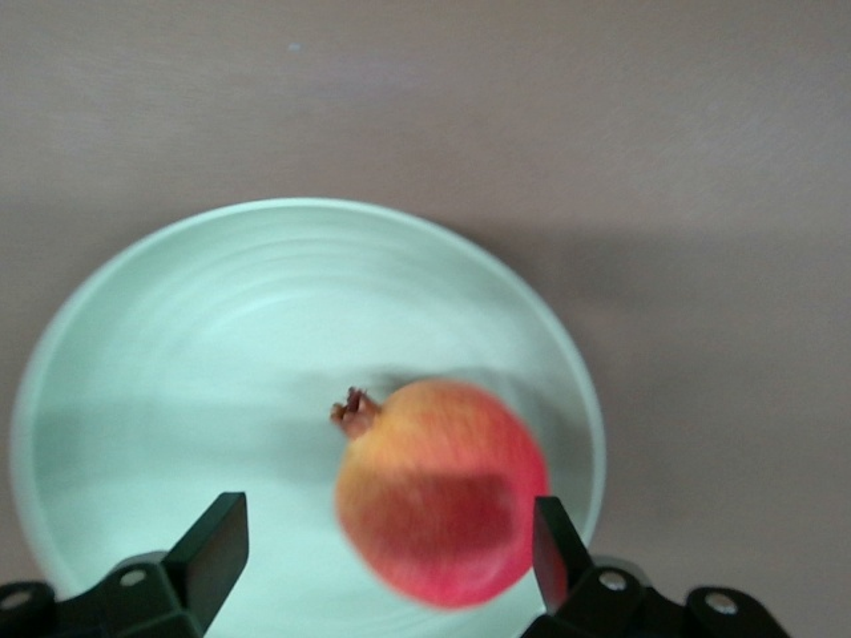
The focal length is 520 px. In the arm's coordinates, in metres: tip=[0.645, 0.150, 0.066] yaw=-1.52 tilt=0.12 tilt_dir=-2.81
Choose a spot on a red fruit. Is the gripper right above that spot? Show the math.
Red fruit: at (439, 511)
Where the gripper would land: (395, 499)
Offset right in the image ≈ 0.015 m
Offset up in the image ≈ -0.003 m
Image right, in the arm's axes = (cos(yaw), sin(yaw)) = (cos(-1.52), sin(-1.52)) = (0.051, -0.999)
Image up, in the arm's axes = (-sin(yaw), cos(yaw)) = (0.999, 0.051)
Move = offset right × image right + offset up × image up = 0.015 × (0.051, -0.999) + (-0.003) × (0.999, 0.051) = (-0.002, -0.015) m
Target = tip + move = (0.645, 0.150) + (-0.002, -0.015) = (0.643, 0.135) m
Distance to move = √((-0.002)² + (-0.015)²) = 0.015 m
Lined up (within 0.02 m)? 0.015 < 0.02, so yes
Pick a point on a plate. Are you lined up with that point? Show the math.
Plate: at (172, 346)
Where the gripper would land: (395, 499)
Offset right in the image ≈ -0.088 m
Offset up in the image ≈ 0.040 m
Image right, in the arm's axes = (cos(yaw), sin(yaw)) = (cos(-1.52), sin(-1.52)) = (0.051, -0.999)
Image up, in the arm's axes = (-sin(yaw), cos(yaw)) = (0.999, 0.051)
Move = offset right × image right + offset up × image up = -0.088 × (0.051, -0.999) + 0.040 × (0.999, 0.051) = (0.035, 0.090) m
Target = tip + move = (0.645, 0.150) + (0.035, 0.090) = (0.680, 0.240) m
Distance to move = √(0.035² + 0.090²) = 0.097 m
Lined up (within 0.02 m)? 0.097 ≥ 0.02, so no
